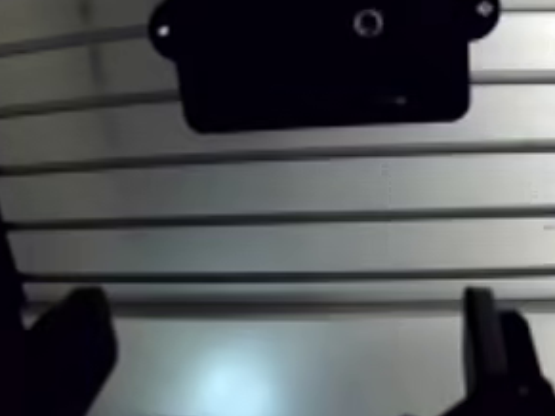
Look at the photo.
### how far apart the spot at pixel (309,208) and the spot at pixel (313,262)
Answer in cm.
4.4 centimetres

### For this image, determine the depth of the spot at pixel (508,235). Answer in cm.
51.5 centimetres

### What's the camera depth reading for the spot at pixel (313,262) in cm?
55.9 centimetres

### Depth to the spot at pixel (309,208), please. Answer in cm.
54.2 centimetres

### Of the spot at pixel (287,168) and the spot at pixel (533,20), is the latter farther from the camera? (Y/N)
N

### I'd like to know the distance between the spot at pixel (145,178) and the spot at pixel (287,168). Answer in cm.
11.4 centimetres

